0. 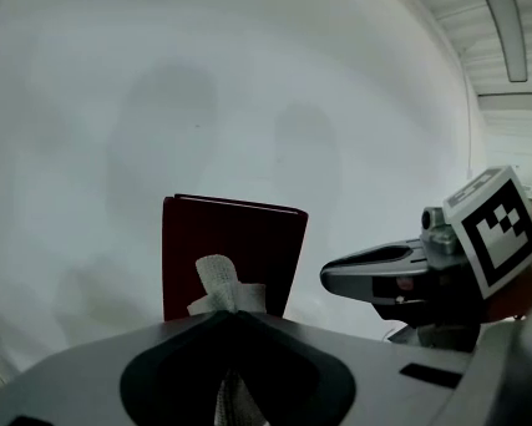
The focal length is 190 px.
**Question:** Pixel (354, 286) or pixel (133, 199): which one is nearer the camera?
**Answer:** pixel (354, 286)

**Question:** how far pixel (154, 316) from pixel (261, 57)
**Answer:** 65.3 cm

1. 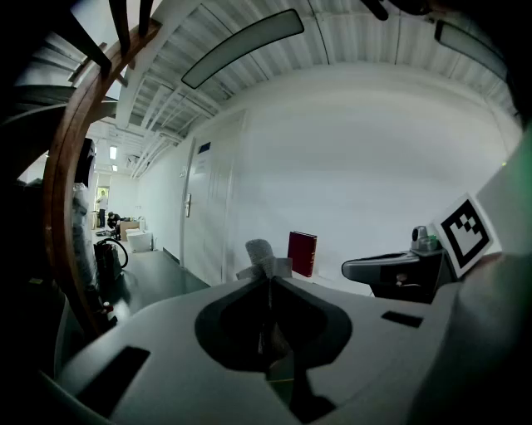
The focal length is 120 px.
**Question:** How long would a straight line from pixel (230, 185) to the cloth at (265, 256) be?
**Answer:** 117.5 cm

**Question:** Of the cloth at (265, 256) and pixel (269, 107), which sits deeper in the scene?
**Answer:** pixel (269, 107)

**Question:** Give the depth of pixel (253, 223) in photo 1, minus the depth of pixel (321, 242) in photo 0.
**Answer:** 51.5 cm

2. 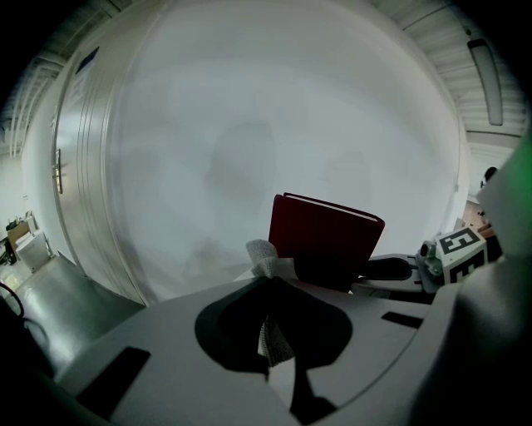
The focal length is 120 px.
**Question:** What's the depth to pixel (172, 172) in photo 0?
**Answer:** 33.0 cm

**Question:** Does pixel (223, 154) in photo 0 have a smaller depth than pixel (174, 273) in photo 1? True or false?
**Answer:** true

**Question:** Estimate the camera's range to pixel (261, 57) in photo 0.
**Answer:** 36.6 cm

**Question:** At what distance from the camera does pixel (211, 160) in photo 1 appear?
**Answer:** 142.2 cm

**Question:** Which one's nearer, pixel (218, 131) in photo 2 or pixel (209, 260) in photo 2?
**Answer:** pixel (218, 131) in photo 2

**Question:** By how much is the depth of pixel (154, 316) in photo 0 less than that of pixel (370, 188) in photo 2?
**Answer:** 7.4 cm

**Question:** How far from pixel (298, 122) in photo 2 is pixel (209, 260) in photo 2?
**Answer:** 59.0 cm

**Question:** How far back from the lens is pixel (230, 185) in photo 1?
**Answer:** 119.4 cm

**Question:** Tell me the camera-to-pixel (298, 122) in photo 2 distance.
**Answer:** 34.1 cm

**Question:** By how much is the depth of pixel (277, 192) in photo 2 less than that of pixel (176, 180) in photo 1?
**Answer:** 152.2 cm

